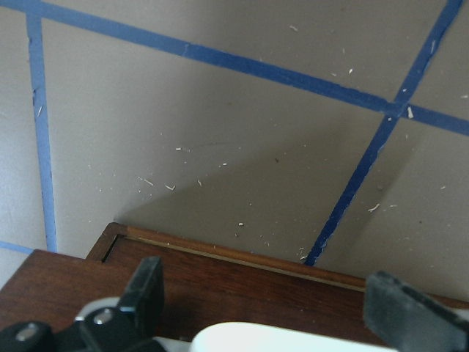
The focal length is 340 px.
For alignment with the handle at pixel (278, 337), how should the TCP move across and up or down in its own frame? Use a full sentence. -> The alignment correction needed for the handle at pixel (278, 337) in the tool frame is 0.9 centimetres right and 5.4 centimetres down.
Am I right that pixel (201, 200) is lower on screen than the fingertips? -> No.
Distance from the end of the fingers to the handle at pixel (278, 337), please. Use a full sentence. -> The straight-line distance between the gripper tips and the handle at pixel (278, 337) is 5.7 centimetres.
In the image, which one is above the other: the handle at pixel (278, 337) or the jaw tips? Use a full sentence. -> In the image, the jaw tips are above the handle at pixel (278, 337).
